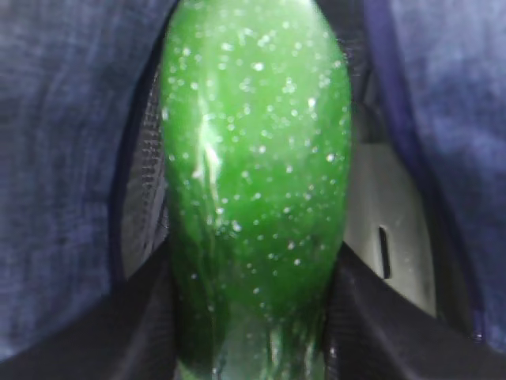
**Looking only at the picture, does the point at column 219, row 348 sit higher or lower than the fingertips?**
In the picture, the point at column 219, row 348 appears lower than the fingertips.

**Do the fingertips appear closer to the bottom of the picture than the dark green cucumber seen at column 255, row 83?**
Yes.

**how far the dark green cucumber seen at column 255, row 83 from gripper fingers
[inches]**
About 2.6in straight-line.

